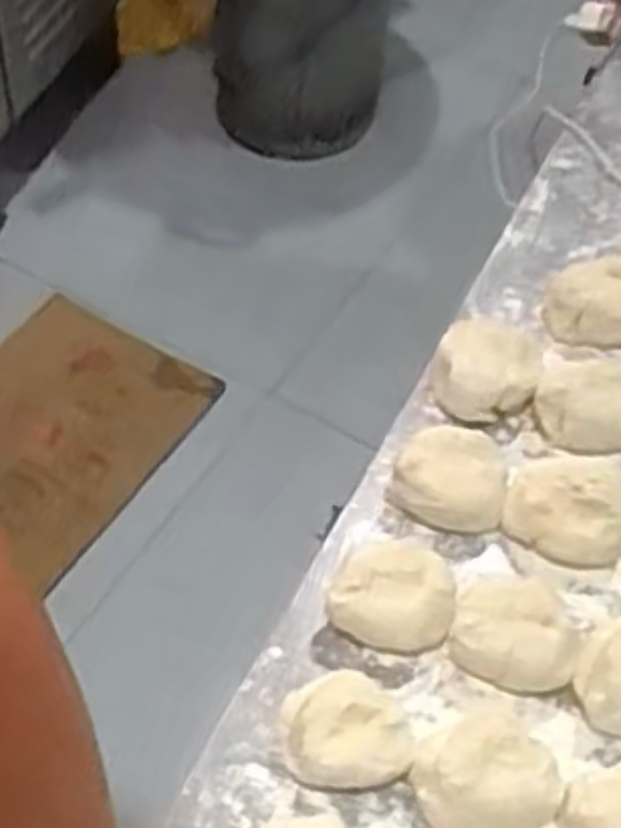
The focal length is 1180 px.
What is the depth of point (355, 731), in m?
0.484
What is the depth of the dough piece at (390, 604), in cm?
51.9
